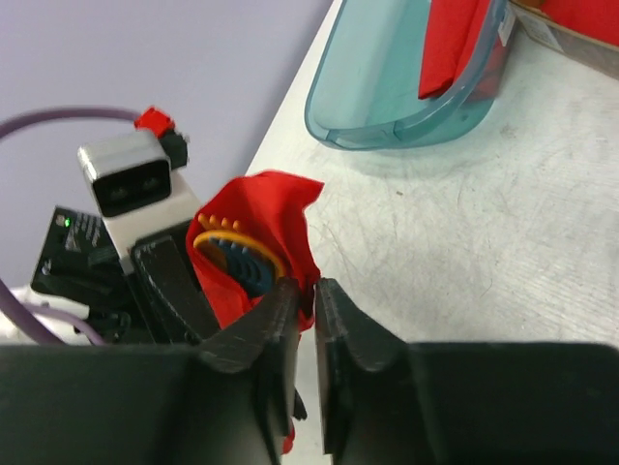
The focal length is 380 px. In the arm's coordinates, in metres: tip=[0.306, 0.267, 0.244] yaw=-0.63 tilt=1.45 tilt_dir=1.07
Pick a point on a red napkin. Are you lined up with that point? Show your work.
Red napkin: at (594, 18)
Spot straight below the gripper: (530, 364)
Error right in the picture ≈ 0.135 m
Error up in the picture ≈ 0.262 m
Picture right, in the arm's axes = (cos(yaw), sin(yaw)) = (cos(-0.63), sin(-0.63)) = (0.808, -0.589)
Picture up, in the arm's axes = (-sin(yaw), cos(yaw)) = (0.589, 0.808)
Move = error right × picture right + error up × picture up = 0.135 × (0.808, -0.589) + 0.262 × (0.589, 0.808) = (0.263, 0.132) m
Target = tip + move = (0.306, 0.267) + (0.263, 0.132) = (0.569, 0.399) m
Distance to move = √(0.263² + 0.132²) = 0.294 m
Lined up (within 0.02 m)? 0.294 ≥ 0.02, so no
